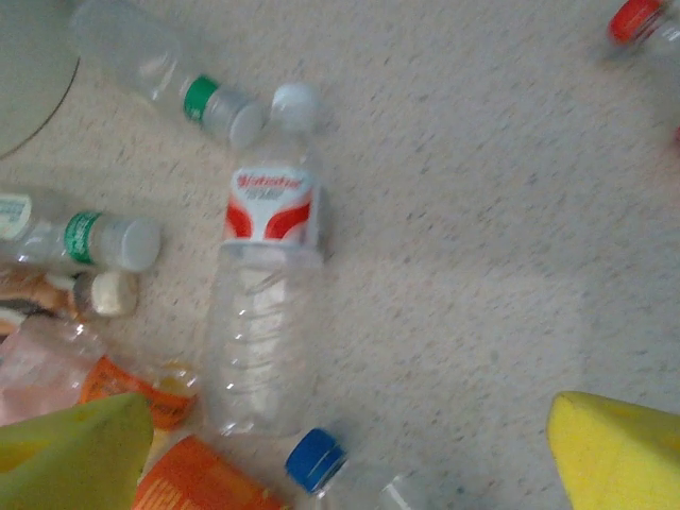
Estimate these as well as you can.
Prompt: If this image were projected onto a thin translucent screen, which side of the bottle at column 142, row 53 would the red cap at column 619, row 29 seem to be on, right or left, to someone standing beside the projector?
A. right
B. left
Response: A

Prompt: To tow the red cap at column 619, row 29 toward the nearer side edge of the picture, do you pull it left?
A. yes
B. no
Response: B

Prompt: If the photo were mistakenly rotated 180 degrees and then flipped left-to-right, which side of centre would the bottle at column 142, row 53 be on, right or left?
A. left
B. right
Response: A

